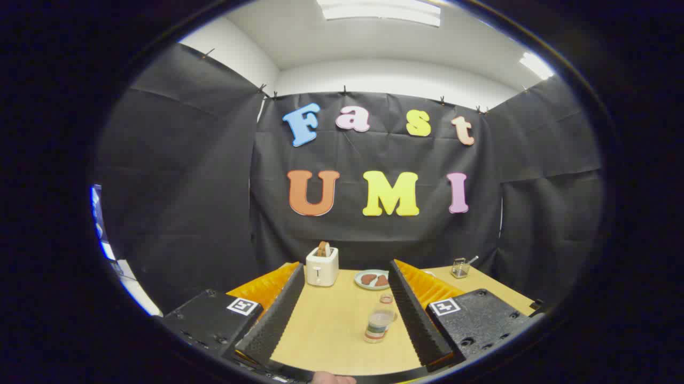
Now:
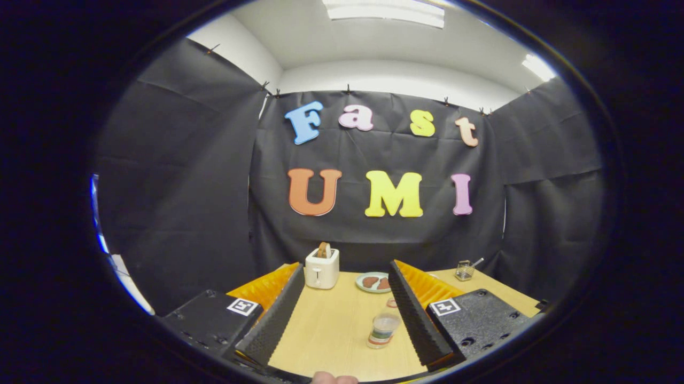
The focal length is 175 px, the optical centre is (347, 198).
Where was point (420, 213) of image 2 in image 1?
[416, 212]
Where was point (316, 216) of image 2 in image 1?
[315, 216]
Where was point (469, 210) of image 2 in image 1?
[465, 208]
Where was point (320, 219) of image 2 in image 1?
[320, 219]
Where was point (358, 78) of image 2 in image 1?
[356, 77]
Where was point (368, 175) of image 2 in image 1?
[366, 175]
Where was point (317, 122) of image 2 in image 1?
[315, 124]
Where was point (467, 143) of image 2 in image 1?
[463, 142]
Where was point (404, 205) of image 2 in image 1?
[400, 204]
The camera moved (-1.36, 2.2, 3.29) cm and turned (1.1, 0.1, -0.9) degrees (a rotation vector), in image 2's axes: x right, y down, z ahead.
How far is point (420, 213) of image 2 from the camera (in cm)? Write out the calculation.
Same point in image 1: (416, 212)
Lens distortion: small
Corrected for the turn = (416, 212) rotated by (-1.1, -0.1, 0.9) degrees = (416, 216)
Disparity in x = 416 - 420 = -4 px, too small to triangulate
Depth ≈ 102.6 cm
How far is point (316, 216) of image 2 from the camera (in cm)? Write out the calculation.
Same point in image 1: (315, 216)
Lens distortion: small
Corrected for the turn = (315, 216) rotated by (-1.1, -0.1, 0.9) degrees = (314, 219)
Disparity in y = 219 - 216 = 3 px, too small to triangulate
Depth ≈ 103.8 cm
